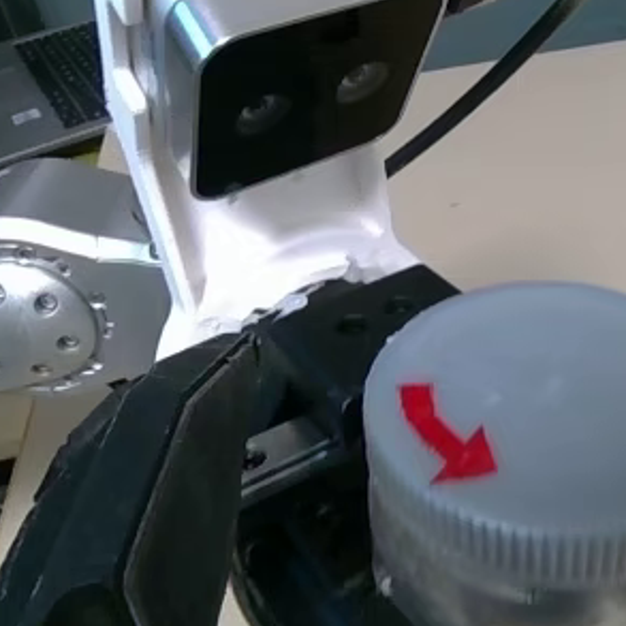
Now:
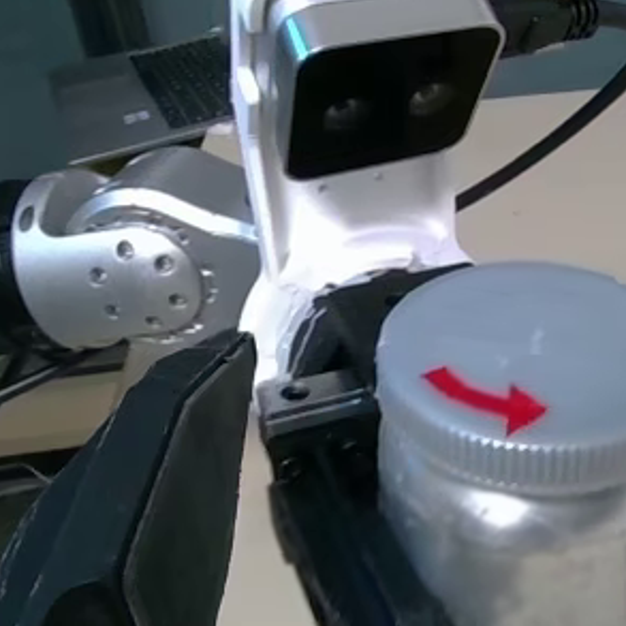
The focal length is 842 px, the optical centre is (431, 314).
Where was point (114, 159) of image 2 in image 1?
[3, 163]
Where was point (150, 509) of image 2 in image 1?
on the gripper
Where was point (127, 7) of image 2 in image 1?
out of view
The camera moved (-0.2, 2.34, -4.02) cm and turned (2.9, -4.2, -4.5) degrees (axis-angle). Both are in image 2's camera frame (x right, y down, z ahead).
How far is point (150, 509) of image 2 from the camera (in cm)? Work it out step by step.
Same point in image 1: it moves with the camera, so can't triangulate
Estimated depth ≈ 8.0 cm
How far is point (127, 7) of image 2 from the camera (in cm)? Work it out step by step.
Same point in image 1: out of view, so can't triangulate
Estimated depth ≈ 109.0 cm
